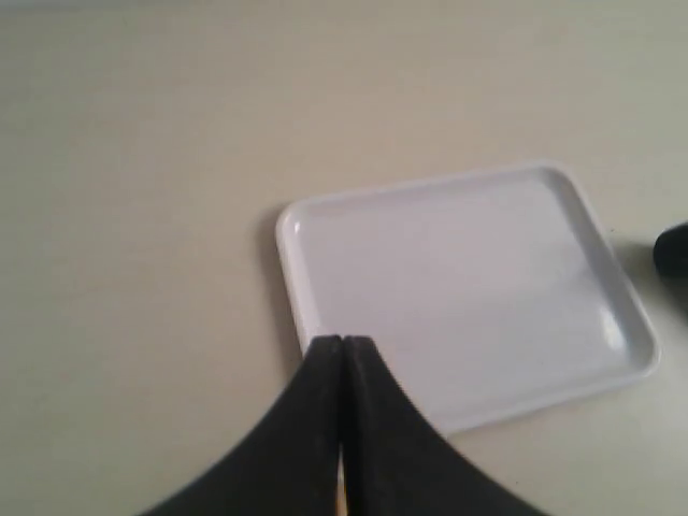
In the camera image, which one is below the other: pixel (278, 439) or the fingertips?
pixel (278, 439)
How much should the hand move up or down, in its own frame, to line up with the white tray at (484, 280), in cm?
down by 10.4 cm
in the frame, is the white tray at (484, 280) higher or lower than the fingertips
higher
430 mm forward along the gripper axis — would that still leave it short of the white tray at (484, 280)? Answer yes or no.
no
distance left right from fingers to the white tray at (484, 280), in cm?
right by 10.8 cm
